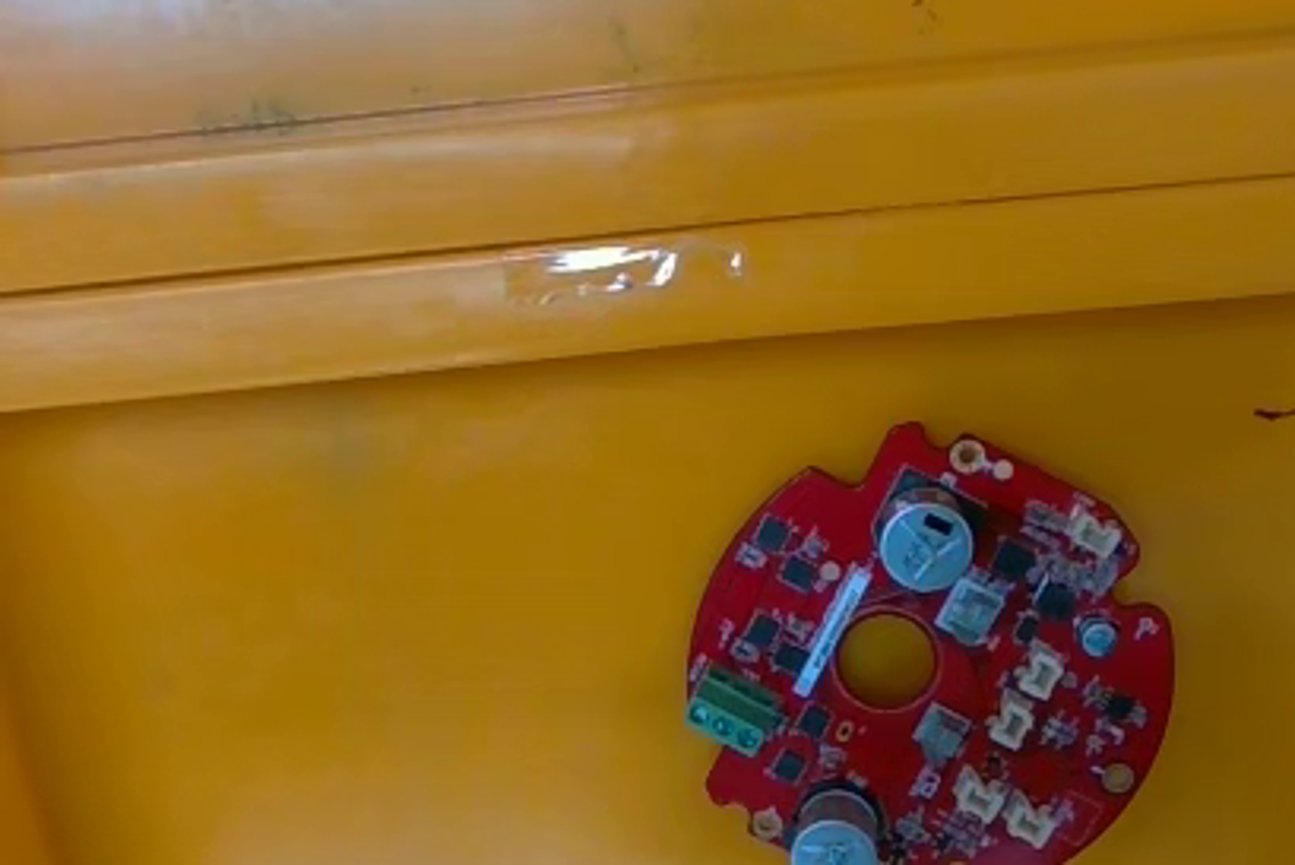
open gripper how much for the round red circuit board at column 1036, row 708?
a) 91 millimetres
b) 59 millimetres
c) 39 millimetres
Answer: a
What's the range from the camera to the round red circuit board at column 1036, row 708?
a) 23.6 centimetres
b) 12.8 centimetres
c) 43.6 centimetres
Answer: a
